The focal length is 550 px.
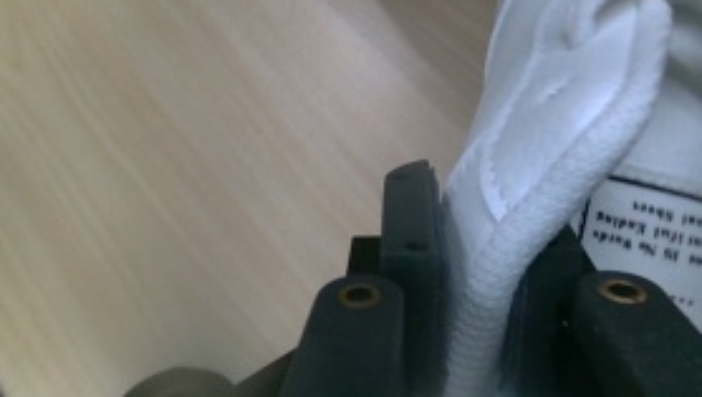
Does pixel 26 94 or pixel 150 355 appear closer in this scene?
pixel 150 355

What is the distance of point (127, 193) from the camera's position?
22.8 centimetres

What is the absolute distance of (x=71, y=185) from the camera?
234 millimetres

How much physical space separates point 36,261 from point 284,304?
10.2cm

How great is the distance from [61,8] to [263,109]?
11.7 cm

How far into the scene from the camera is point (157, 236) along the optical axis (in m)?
0.220

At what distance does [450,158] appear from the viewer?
0.203 metres

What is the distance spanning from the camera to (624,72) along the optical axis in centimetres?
8.0

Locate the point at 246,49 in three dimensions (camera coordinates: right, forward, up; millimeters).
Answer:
(-44, 236, 63)

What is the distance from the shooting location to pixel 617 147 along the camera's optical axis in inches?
3.08

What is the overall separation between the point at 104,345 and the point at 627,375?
0.200 metres

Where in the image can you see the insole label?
[672,241]

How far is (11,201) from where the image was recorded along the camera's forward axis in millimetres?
238

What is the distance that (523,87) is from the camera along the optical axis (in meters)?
0.092

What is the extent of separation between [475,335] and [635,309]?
0.079ft

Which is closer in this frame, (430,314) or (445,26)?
(430,314)

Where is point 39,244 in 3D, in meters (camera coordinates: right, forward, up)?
(-0.122, 0.230, -0.018)

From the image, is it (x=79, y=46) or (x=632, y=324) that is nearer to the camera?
(x=632, y=324)
